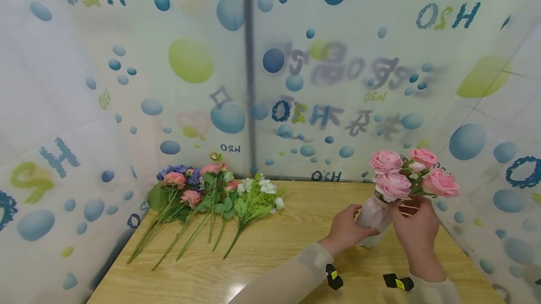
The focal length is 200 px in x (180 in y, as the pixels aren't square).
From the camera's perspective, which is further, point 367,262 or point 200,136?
point 200,136

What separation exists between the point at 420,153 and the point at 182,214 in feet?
2.264

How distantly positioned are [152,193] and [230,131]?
36.9 centimetres

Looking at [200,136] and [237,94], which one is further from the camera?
[200,136]

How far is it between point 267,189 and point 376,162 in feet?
1.141

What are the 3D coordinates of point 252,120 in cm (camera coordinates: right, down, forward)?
(-7.4, -11.6, 68.2)

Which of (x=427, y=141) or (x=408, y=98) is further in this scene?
(x=427, y=141)

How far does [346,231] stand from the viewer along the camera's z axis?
501 millimetres

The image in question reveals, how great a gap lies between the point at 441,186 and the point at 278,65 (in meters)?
0.511

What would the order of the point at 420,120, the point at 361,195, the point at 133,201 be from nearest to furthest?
1. the point at 133,201
2. the point at 420,120
3. the point at 361,195

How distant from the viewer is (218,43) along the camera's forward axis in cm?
54.0

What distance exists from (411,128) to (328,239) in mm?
501

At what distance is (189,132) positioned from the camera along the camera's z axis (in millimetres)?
726

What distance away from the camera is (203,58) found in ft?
1.853

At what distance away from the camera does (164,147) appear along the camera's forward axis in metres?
0.729

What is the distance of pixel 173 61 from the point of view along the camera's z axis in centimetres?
57.0

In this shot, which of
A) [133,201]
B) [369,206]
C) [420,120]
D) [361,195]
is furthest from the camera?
[361,195]

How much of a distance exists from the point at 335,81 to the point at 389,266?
0.603 meters

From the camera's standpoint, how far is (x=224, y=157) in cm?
79.8

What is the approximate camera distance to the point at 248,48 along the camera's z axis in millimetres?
541

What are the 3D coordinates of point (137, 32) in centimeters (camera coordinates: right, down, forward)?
(-35.2, -34.2, 51.7)

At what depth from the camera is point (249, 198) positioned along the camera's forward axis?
66.2 cm

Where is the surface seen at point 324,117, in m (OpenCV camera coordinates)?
(0.171, -0.130, 0.685)
